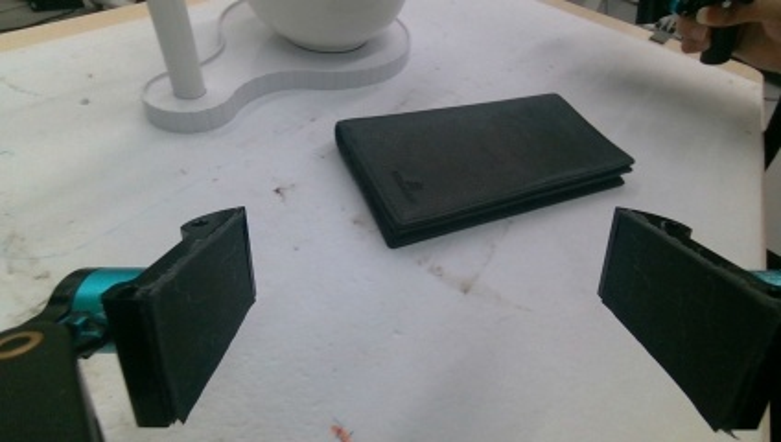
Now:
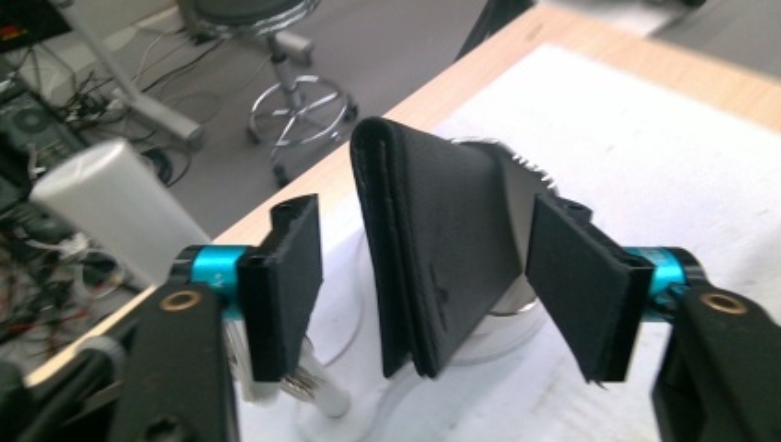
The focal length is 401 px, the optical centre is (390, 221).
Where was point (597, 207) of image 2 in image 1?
[442, 27]
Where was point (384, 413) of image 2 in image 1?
[243, 112]
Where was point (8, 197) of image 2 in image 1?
out of view
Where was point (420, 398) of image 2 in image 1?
[282, 105]
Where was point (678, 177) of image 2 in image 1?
[502, 21]
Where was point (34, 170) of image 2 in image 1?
out of view
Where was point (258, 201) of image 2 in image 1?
hidden
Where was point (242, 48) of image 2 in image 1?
hidden
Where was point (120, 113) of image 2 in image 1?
out of view
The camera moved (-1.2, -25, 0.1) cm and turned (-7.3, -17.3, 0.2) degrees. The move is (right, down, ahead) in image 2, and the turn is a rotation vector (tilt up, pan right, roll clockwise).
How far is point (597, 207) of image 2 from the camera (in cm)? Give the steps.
Same point in image 1: (442, 27)
Lens distortion: small
Without the rotation = (442, 27) rotated by (7.3, 17.3, -0.2) degrees = (584, -64)
Parallax in y = -64 - 207 = -271 px
Pixels from centre = -64 - 221 = -285 px
Depth = (focal length * move down - pixels from centre * move ahead) / parallax = (401 * (-25) - (-285) * 0.1) / (-271) = (-10025 - (-28.5)) / (-271) = -9996.5 / (-271) = 36.9 cm
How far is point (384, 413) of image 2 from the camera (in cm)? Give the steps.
Same point in image 1: (243, 112)
Lens distortion: small
Without the rotation = (243, 112) rotated by (7.3, 17.3, -0.2) degrees = (367, 64)
Parallax in y = 64 - 413 = -349 px
Pixels from centre = 64 - 221 = -157 px
Depth = (focal length * move down - pixels from centre * move ahead) / parallax = (401 * (-25) - (-157) * 0.1) / (-349) = (-10025 - (-15.7)) / (-349) = -10009.3 / (-349) = 28.7 cm
